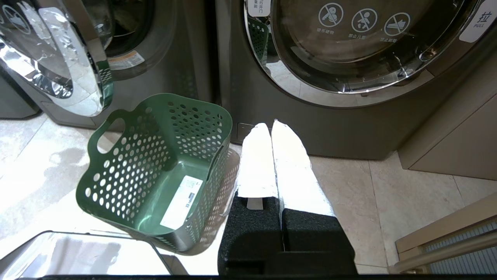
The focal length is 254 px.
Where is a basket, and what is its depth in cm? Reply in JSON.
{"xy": [194, 128], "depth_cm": 84.7}
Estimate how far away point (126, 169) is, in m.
0.727
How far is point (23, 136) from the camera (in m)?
1.026
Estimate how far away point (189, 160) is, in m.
0.965
